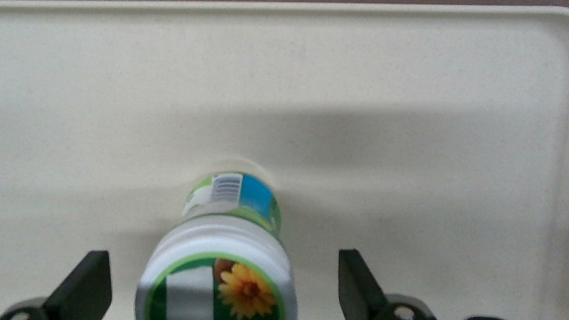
[request] What's the planar correction from the current tool axis to the cream tray located at (408, 98)?
a) left 9.0 centimetres / up 5.8 centimetres b) right 9.0 centimetres / down 5.8 centimetres c) left 9.0 centimetres / down 5.8 centimetres d) right 9.0 centimetres / up 5.8 centimetres
[reply] d
[request] Distance, please: fingertips to the green gum located at (218, 281).
a) 1.8 centimetres b) 0.6 centimetres c) 3.1 centimetres d) 1.0 centimetres
[reply] c
[request] What depth would a depth sensor at the camera report for the cream tray located at (408, 98)?
a) 12.8 centimetres b) 30.7 centimetres c) 19.9 centimetres
[reply] c
